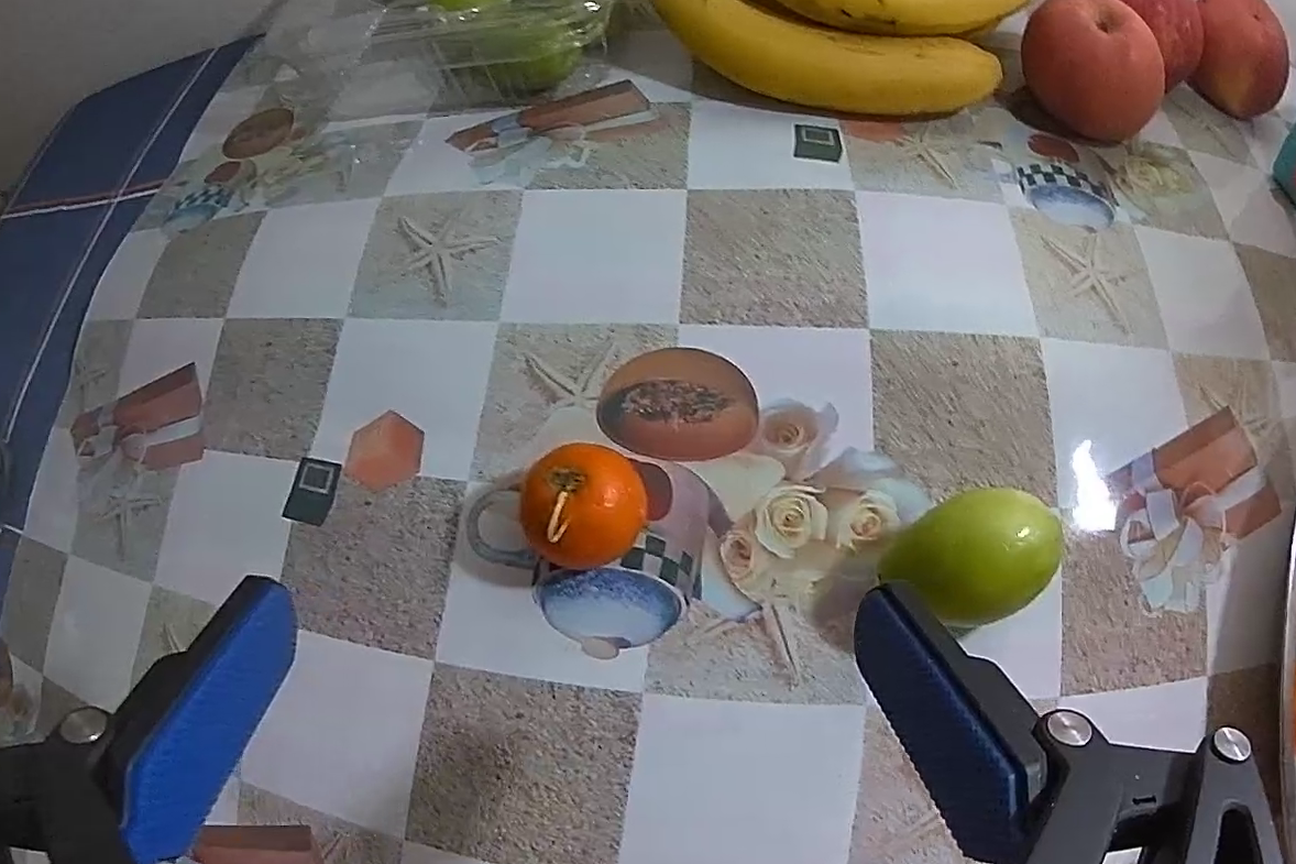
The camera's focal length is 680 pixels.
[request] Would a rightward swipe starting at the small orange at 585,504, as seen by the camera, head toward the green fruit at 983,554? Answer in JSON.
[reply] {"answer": "yes"}
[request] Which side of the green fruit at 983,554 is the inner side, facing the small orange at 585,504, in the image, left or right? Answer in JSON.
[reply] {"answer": "left"}
